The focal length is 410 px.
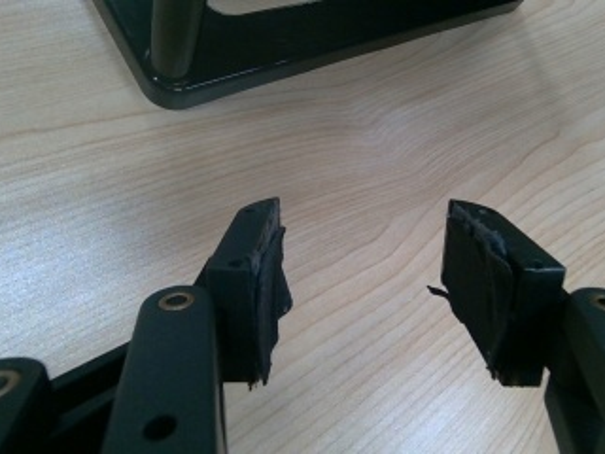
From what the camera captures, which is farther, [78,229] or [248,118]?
[248,118]

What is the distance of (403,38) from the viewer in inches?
8.91

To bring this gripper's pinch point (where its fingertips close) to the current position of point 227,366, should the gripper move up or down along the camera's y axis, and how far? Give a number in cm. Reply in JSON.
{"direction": "down", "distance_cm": 2.4}

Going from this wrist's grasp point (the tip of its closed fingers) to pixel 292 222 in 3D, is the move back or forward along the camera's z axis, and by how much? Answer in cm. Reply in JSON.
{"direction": "forward", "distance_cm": 6.5}

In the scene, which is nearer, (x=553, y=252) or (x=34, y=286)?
(x=34, y=286)

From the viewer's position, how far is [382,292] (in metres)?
0.181

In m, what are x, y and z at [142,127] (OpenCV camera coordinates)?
(-0.063, -0.039, 0.164)

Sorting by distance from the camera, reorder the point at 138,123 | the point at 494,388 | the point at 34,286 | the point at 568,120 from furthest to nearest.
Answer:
the point at 568,120, the point at 494,388, the point at 138,123, the point at 34,286

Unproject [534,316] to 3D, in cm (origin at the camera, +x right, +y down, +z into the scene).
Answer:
(4.3, 1.7, 7.4)

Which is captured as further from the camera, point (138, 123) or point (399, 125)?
point (399, 125)

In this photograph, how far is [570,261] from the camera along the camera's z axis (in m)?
0.230

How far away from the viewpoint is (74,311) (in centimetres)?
13.9

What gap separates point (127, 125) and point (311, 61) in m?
0.088

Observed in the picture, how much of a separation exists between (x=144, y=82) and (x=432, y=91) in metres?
0.151

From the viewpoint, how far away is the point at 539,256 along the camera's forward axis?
0.245 ft

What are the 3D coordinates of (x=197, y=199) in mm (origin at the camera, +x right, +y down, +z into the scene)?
(-41, -11, 164)

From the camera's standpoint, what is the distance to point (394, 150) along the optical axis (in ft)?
0.676

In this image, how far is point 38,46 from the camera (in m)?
0.160

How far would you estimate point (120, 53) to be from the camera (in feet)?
0.558

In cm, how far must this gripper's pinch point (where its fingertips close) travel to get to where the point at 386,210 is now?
8.7

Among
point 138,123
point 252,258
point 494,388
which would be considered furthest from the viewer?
point 494,388

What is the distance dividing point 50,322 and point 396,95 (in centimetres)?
18.5

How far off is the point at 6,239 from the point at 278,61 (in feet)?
0.410

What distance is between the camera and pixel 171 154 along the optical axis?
16.5 cm

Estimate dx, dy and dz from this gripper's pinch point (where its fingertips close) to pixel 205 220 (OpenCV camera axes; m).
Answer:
(-0.054, -0.005, 0.052)

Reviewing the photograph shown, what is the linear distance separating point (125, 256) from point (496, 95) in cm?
22.7

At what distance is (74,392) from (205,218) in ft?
0.332
